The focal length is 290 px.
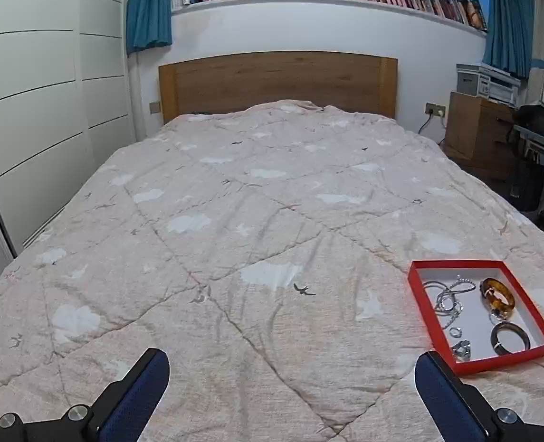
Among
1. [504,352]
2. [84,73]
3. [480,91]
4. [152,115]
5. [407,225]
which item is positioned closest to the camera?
[504,352]

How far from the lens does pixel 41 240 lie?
65.1 cm

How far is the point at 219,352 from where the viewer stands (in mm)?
340

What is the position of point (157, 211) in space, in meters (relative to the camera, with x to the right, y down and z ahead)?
(-0.288, -0.030, 0.700)

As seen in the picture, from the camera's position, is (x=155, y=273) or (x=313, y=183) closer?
(x=155, y=273)

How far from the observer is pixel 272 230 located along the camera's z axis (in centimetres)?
58.3

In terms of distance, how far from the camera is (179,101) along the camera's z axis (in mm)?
1801

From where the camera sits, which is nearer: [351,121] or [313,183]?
[313,183]

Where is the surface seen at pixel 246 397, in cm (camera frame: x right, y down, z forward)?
(-3.1, 19.7, 28.7)

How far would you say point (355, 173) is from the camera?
35.91 inches

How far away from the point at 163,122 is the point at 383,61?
1504 mm

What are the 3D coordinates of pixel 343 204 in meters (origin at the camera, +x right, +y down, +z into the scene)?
(0.170, -0.041, 0.686)

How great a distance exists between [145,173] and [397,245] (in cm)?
85.6

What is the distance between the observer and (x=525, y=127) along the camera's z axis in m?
1.150

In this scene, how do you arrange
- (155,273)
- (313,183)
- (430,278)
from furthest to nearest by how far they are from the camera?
(313,183)
(155,273)
(430,278)

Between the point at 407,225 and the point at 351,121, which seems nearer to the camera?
the point at 407,225

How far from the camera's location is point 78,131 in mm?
1236

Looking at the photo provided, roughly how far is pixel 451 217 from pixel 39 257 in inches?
40.34

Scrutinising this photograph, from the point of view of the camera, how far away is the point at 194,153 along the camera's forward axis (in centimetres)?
113.4

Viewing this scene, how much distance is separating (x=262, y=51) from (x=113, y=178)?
127.1cm

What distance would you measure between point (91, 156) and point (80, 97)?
1.156 ft

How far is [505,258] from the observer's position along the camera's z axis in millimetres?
475

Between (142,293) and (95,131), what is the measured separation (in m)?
1.424
